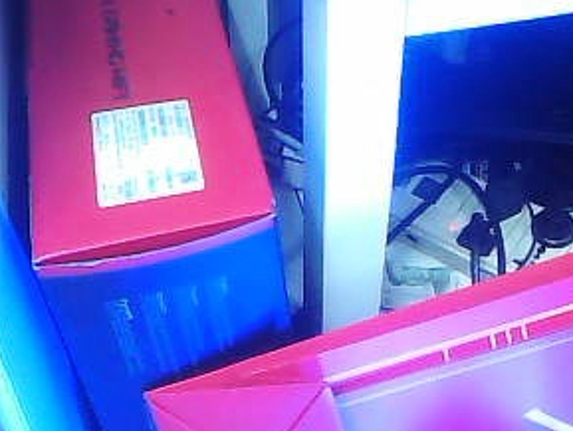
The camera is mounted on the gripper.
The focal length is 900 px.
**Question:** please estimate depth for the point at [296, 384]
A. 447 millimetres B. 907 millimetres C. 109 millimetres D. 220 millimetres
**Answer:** A.

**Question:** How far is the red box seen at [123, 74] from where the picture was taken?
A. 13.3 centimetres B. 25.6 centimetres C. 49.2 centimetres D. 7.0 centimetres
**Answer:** C.

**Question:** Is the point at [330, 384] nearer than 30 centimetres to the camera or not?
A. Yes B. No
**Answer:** B.

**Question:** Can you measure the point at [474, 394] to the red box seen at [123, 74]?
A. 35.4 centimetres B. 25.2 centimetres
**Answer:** B.

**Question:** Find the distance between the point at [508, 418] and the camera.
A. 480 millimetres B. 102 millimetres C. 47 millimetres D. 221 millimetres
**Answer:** A.

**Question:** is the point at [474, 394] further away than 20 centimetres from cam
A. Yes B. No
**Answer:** A.

